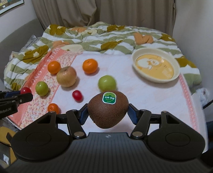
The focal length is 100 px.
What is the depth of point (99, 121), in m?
0.115
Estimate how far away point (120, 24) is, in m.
1.322
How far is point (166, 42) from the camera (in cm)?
84.5
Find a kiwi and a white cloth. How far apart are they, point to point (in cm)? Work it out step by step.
Kiwi: pixel (108, 110), depth ≈ 11.3 cm
White cloth: pixel (146, 96), depth ≈ 28.6 cm
Offset across the image ≈ 11.9 cm
Depth offset = 28.6 − 11.3 = 17.3 cm
Straight-line distance = √(offset across the image² + depth offset²) = √(11.9² + 17.3²) = 21.0 cm
